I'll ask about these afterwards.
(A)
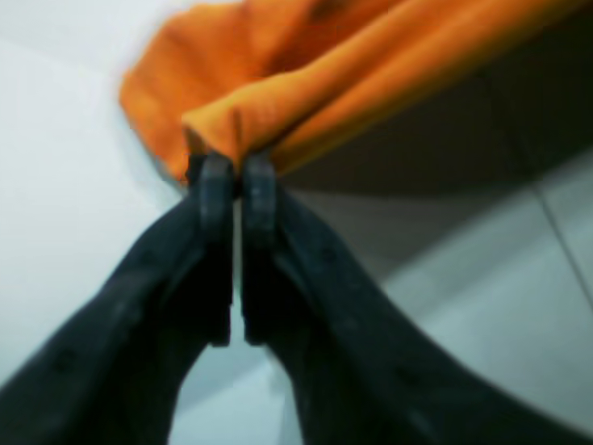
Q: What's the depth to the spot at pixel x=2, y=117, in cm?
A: 29.9
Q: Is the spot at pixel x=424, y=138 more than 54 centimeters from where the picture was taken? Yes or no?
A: no
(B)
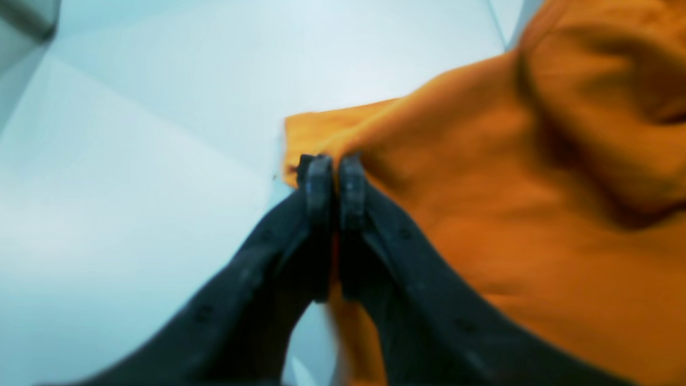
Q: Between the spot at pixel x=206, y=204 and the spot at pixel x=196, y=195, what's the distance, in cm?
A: 1.1
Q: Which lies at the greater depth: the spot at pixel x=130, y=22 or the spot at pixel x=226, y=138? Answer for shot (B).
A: spot at pixel x=130, y=22
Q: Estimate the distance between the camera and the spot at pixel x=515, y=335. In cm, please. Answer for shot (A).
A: 27.2
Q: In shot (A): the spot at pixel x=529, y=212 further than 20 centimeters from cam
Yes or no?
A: yes
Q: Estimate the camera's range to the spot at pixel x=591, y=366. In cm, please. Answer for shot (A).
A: 26.9
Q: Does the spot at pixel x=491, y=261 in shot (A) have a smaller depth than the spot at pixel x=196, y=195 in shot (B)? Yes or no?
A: no
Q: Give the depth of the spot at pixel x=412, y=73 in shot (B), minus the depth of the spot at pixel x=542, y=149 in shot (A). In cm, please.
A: -7.1
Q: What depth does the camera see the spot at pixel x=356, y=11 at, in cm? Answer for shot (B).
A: 23.4
